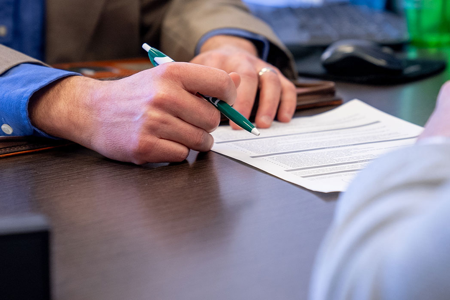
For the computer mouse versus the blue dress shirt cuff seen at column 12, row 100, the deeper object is the computer mouse.
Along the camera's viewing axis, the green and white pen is 78.6 centimeters out.
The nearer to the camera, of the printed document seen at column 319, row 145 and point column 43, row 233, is point column 43, row 233.
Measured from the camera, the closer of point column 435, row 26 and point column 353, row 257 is point column 353, row 257.
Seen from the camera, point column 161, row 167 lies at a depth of 76.8 centimeters.
